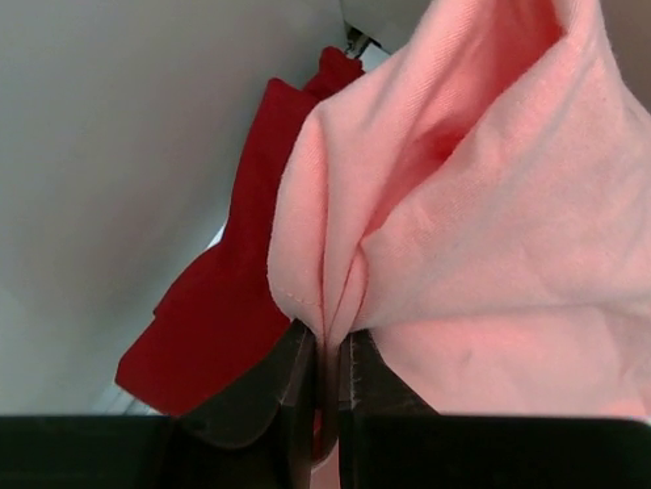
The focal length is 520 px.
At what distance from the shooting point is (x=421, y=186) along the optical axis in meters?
0.137

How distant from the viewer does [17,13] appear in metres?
0.195

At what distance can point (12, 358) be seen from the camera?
291 mm

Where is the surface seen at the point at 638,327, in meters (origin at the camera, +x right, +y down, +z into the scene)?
(0.124, 0.033, 0.196)

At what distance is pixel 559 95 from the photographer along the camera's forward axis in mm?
130

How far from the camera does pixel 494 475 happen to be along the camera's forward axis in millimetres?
30

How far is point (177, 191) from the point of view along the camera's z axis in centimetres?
32.5

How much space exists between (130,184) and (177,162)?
1.29 inches

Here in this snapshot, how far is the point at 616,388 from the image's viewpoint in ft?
0.668

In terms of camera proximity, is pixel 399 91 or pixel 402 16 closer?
pixel 399 91

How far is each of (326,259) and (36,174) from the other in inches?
6.86

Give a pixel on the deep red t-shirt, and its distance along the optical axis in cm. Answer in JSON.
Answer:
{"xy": [222, 309], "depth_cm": 30.7}

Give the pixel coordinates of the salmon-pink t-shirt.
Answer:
(517, 216)

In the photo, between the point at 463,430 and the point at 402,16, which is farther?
the point at 402,16

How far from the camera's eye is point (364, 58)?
1.230ft

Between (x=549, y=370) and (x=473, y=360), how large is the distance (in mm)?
39

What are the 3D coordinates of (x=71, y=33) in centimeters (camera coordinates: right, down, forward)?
(-10.2, -8.4, 21.5)

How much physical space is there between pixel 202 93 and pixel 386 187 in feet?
0.646
